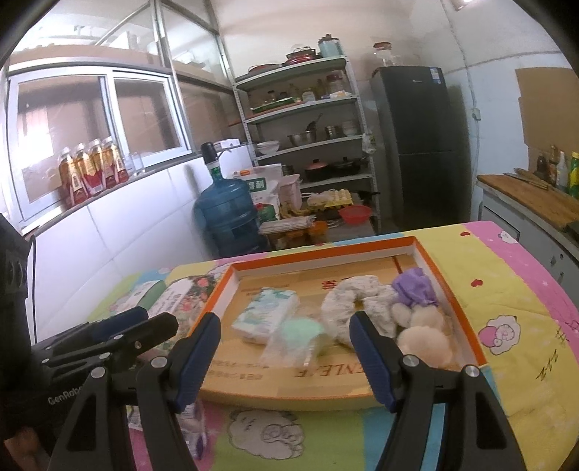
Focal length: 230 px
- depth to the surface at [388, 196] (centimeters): 209.5
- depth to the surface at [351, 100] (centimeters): 167.2
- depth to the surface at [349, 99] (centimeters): 165.4
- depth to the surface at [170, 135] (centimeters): 106.3
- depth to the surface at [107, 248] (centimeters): 53.4
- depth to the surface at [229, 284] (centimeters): 34.5
